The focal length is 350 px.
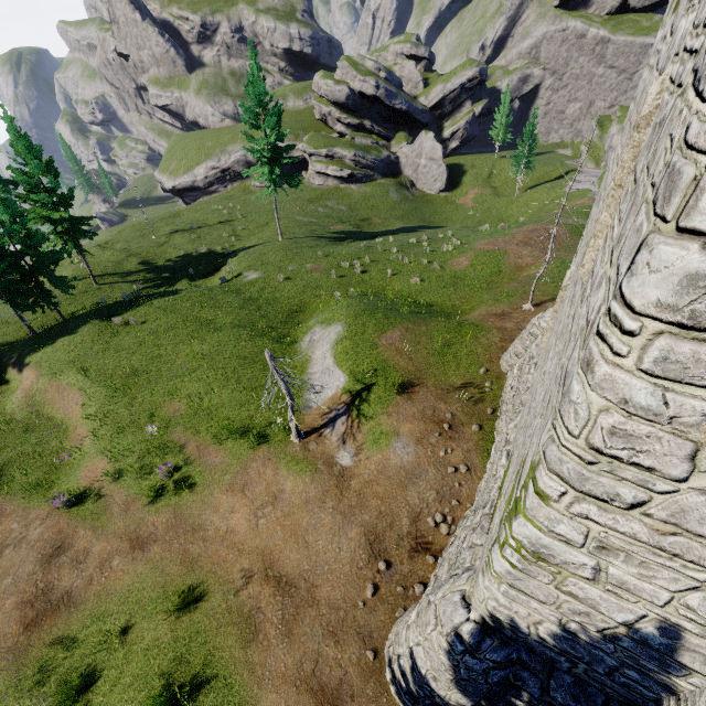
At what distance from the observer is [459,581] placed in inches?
293

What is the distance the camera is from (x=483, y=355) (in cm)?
1598

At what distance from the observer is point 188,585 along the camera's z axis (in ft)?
37.5

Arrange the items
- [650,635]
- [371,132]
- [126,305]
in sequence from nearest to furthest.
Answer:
[650,635] → [126,305] → [371,132]

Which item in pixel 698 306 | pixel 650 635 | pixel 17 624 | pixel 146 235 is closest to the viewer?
pixel 698 306

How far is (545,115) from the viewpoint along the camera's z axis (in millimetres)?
66375

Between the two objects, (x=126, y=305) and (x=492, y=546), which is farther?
(x=126, y=305)

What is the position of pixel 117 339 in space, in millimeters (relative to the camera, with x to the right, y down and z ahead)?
(-14428, -845, 21625)

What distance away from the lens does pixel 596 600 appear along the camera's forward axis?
15.3 feet

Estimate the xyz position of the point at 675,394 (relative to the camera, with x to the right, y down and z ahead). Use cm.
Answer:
(247, 32, 270)

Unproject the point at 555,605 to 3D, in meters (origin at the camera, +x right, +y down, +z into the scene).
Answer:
(2.98, 3.72, 5.20)

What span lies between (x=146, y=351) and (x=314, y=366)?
1046 cm

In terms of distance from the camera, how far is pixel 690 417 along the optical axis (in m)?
2.74

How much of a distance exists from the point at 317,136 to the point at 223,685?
61714 mm

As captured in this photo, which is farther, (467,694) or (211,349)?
(211,349)

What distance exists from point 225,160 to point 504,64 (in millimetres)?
55719

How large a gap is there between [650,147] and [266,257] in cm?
3070

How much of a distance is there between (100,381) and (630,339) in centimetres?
2273

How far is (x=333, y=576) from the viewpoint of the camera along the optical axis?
1095 cm

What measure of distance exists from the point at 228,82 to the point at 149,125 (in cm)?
2628

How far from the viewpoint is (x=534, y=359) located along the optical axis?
38.3ft

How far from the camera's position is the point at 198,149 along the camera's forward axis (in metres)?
58.3

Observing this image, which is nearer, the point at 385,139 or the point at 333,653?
the point at 333,653
